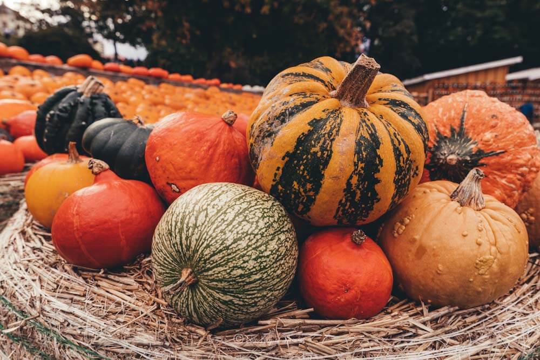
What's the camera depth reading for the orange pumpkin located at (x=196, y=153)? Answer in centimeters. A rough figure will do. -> Around 64 centimetres
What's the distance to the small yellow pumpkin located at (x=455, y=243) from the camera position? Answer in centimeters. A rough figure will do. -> Around 58 centimetres
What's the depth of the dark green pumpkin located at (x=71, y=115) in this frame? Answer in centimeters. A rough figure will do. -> Around 94 centimetres
